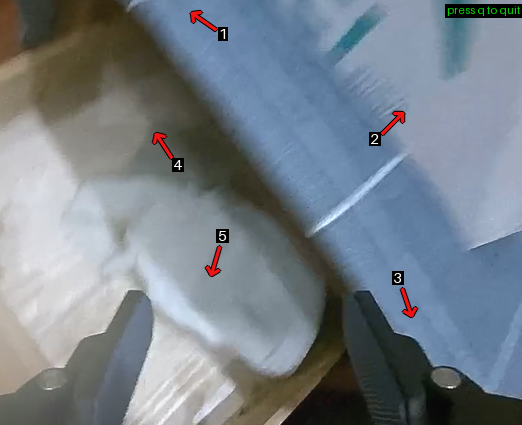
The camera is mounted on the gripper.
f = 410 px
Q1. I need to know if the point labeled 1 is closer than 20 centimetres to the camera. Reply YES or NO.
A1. YES

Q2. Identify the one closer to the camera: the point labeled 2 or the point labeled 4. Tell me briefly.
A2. The point labeled 2 sits closer.

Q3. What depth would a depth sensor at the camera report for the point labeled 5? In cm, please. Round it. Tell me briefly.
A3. It's 31 centimetres away.

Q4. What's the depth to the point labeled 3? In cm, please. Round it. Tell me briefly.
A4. Depth: 16 centimetres.

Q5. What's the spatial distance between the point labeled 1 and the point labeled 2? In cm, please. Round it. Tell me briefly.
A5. It's about 11 centimetres.

